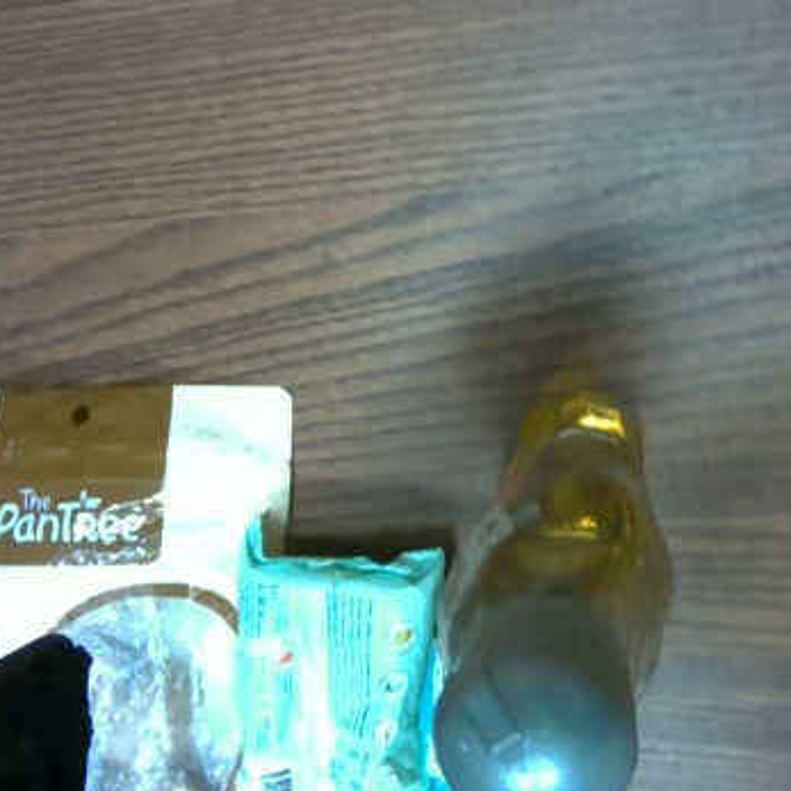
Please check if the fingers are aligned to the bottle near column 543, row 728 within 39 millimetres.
yep

